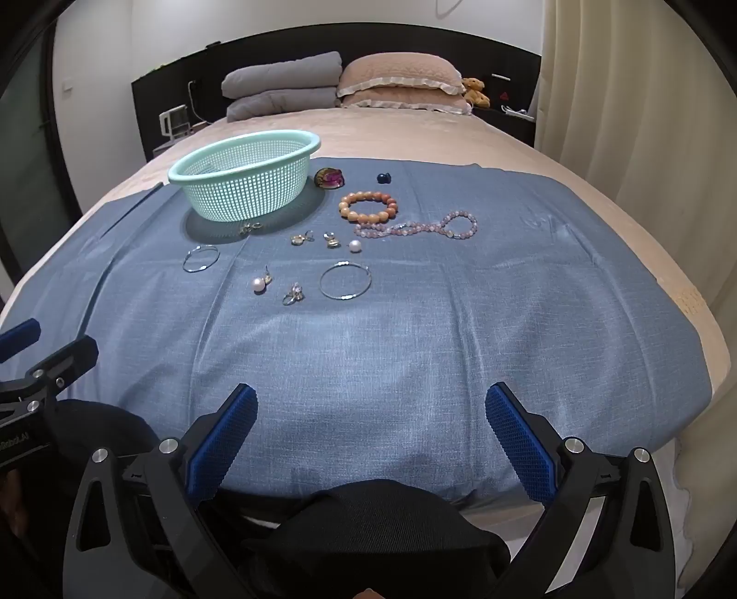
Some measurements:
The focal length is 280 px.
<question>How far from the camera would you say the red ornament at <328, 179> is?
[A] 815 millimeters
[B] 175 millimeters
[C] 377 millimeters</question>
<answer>C</answer>
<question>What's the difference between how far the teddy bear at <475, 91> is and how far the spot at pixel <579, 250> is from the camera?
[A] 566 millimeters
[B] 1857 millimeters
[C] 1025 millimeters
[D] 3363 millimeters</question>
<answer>C</answer>
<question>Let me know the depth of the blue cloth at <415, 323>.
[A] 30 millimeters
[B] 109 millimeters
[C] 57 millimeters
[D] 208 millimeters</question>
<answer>D</answer>
